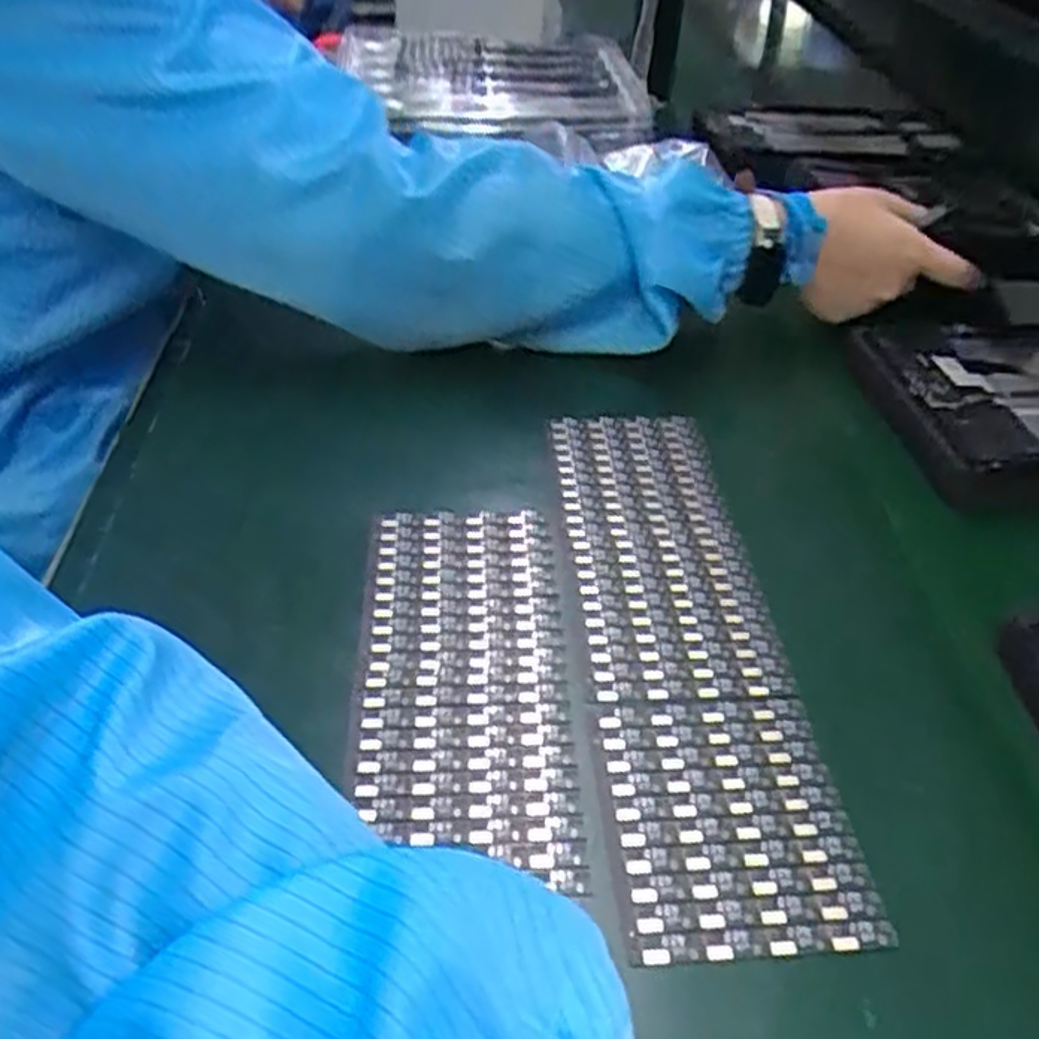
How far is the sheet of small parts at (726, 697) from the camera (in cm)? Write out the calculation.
Edges: (677, 417), (765, 957)
True size ≈ 23.2 cm
Apparent size = √((765 - 677)² + (957 - 417)²) = 547 px
Focal length ≈ 980 px
Depth = focal length × true size / apparent size = 980 × 23.2 / 547 = 41.6 cm
